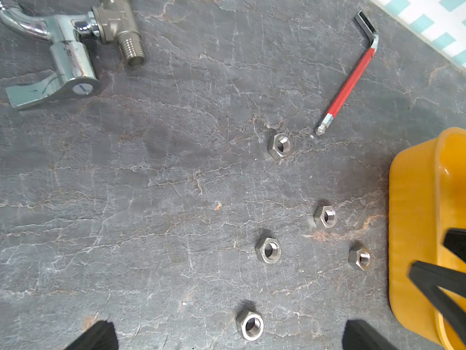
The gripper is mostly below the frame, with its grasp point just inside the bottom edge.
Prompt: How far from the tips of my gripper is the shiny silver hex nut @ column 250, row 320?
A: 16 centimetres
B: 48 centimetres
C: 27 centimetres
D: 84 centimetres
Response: A

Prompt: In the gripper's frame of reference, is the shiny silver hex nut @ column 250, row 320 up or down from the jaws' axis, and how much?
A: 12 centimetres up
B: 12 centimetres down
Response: B

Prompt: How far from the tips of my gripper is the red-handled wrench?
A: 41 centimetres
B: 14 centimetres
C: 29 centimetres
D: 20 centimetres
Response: A

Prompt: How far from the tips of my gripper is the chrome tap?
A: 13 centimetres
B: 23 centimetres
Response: B

